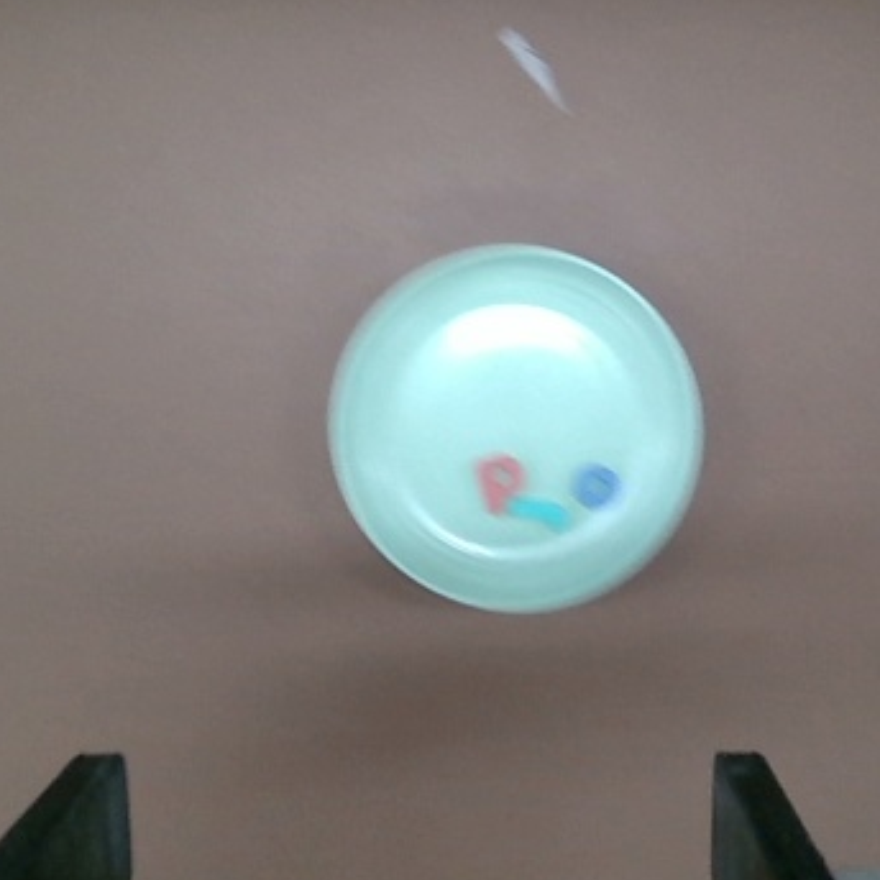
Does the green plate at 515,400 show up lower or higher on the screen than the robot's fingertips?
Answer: higher
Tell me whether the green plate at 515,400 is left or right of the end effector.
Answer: right
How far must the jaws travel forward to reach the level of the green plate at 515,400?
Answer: 395 millimeters
